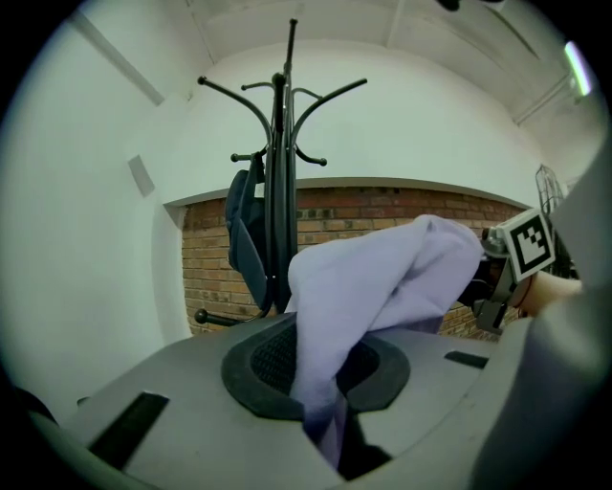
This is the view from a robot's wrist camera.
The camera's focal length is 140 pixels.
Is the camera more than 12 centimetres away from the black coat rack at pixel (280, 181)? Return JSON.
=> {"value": true}
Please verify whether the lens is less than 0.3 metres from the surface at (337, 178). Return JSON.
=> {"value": false}
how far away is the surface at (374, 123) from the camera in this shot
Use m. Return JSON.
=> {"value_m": 0.52}
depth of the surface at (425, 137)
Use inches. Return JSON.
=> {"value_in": 20}
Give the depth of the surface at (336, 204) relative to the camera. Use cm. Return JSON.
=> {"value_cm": 66}
